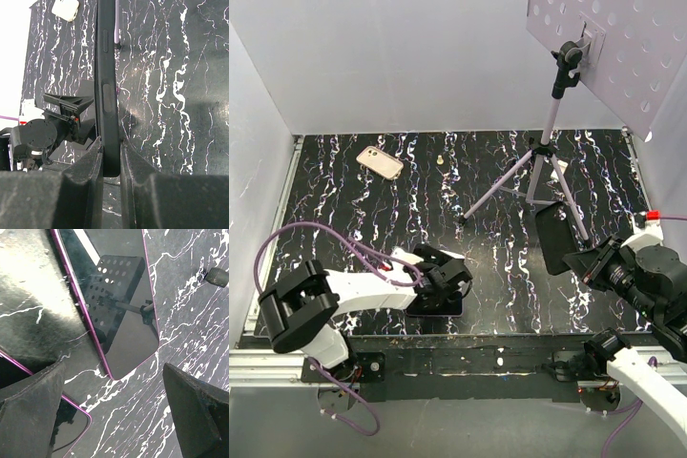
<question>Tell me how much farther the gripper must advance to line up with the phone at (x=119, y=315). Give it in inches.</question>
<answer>about 1.9 in</answer>
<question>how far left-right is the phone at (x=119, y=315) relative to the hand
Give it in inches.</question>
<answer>right 0.2 in</answer>
